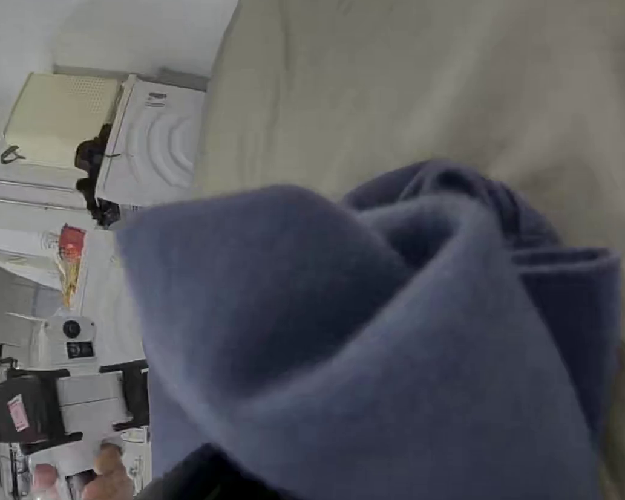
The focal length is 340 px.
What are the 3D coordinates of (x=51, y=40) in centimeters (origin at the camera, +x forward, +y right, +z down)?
(98.0, -104.2, -91.5)

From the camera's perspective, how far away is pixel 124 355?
0.93 m

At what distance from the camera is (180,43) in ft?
3.73

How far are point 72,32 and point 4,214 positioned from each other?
1.24 metres

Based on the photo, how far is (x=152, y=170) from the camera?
110.5 cm

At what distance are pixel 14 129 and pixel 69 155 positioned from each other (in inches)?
10.72

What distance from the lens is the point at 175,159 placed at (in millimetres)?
1154

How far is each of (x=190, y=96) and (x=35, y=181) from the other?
1.26 m

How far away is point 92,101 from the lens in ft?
3.73

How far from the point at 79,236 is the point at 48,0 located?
93.7cm

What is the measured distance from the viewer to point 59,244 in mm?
951

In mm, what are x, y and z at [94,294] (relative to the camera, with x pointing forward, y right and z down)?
(929, -683, 137)

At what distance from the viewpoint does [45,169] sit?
64.51 inches

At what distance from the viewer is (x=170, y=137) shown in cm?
116.4

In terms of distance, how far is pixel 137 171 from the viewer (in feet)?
3.55

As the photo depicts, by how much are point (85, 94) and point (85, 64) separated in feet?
0.64

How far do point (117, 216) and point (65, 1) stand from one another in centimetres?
87.7

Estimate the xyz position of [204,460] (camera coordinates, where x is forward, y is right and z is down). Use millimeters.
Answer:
(74, -26, 54)
